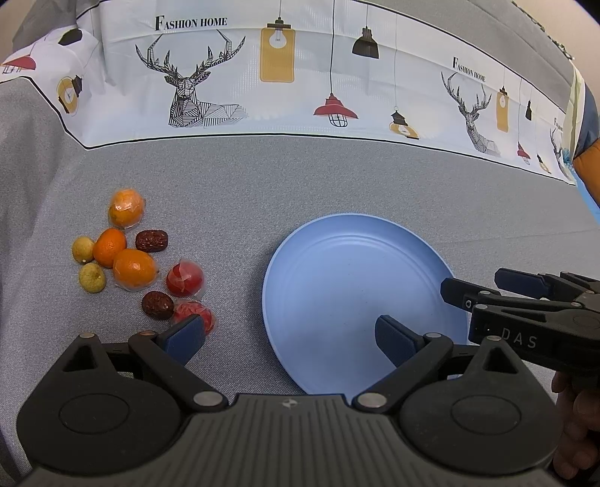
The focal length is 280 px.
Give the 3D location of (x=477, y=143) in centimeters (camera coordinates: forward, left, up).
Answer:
(51.7, -43.5, 25.2)

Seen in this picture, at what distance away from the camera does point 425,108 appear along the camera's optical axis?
487 millimetres

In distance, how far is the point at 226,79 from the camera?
39.6 cm

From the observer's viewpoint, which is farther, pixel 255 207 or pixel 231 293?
pixel 255 207

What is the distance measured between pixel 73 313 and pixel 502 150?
894 millimetres

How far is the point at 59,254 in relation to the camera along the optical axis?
22.0 cm

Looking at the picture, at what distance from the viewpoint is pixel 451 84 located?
0.481 m

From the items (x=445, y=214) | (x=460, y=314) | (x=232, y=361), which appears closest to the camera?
(x=232, y=361)

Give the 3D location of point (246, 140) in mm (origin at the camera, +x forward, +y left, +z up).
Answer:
(368, 64, 155)

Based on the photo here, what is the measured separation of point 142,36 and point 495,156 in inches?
31.16

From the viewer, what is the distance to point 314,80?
1.404ft

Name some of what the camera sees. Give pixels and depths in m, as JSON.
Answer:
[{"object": "empty blue plate", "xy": [356, 284], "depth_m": 0.259}]

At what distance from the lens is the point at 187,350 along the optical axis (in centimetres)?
11.3

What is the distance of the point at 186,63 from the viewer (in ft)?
1.227

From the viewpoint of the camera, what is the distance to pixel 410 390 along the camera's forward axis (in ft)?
0.201

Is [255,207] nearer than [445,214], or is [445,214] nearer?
[255,207]

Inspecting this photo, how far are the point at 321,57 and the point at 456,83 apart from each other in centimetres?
33.9

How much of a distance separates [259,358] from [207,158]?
25.4 cm
